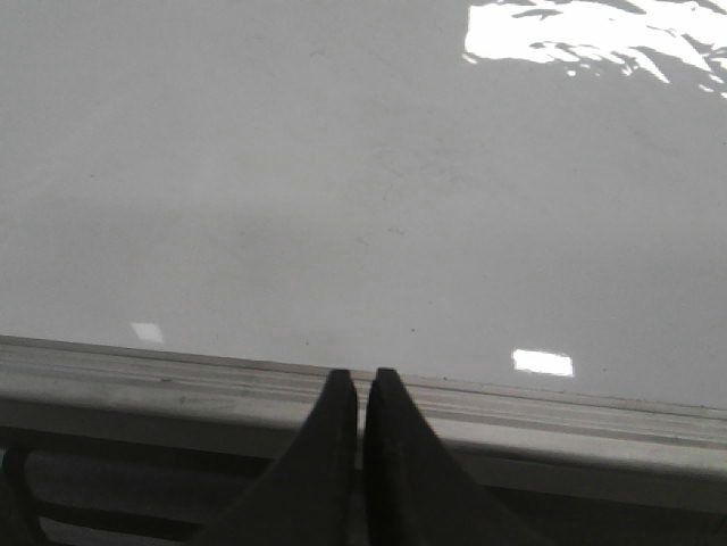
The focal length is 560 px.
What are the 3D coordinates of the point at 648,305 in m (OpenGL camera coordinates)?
(0.090, -0.017, -0.179)

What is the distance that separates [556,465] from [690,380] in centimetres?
4.9

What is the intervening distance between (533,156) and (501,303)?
5.1cm

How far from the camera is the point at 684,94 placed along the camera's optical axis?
185mm

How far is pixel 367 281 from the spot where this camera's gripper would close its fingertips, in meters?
0.076

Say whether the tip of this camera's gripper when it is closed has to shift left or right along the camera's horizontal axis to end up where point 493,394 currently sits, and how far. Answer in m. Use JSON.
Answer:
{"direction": "right", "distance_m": 0.042}

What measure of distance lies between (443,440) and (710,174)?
12.0cm

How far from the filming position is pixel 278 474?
0.075 m

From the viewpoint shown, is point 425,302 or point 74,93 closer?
point 425,302

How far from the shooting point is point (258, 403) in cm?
18.6

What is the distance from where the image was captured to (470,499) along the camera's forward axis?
7.1cm

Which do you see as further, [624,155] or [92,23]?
[92,23]

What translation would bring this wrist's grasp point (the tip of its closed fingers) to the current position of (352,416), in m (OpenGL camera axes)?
(-0.001, 0.006, 0.024)

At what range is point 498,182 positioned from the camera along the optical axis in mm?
190

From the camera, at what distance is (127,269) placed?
0.198m

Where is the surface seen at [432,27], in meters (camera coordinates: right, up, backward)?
(0.024, 0.078, -0.199)

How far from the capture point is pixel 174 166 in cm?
20.3

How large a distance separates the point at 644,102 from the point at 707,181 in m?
0.032

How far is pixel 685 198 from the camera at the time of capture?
0.181 m

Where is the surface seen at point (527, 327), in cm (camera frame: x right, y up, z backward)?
(5.3, -2.5, -18.2)

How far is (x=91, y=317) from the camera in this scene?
7.70 inches

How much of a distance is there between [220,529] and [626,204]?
0.164 meters

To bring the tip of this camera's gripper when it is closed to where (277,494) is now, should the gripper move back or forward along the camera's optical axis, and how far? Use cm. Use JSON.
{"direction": "back", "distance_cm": 4.6}

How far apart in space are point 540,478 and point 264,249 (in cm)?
11.7
